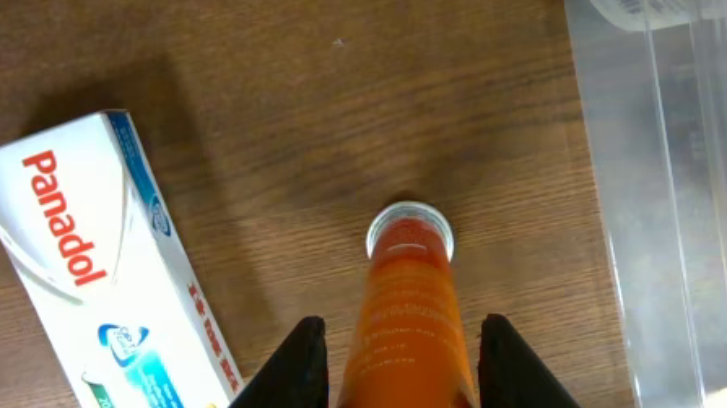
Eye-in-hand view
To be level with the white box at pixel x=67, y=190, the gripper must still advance 9 centimetres.
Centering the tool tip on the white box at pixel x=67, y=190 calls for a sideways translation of 12 centimetres to the left.
